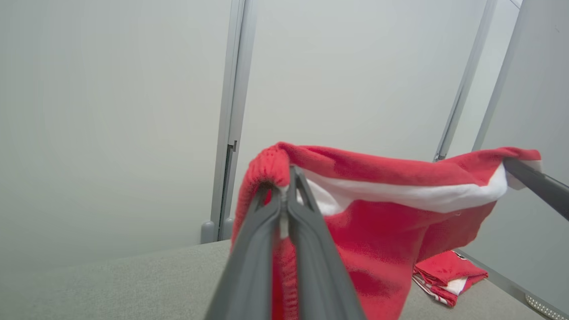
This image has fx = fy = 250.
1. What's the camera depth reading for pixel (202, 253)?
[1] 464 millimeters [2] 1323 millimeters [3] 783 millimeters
1
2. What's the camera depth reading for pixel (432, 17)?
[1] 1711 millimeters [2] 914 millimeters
2
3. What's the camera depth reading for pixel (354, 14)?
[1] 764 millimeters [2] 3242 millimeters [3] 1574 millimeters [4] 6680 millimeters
1
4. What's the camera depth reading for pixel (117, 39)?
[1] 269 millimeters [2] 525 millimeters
2
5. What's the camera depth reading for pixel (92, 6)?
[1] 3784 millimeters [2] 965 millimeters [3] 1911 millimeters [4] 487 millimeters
4
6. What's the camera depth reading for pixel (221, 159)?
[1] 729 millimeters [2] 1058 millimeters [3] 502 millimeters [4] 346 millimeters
1
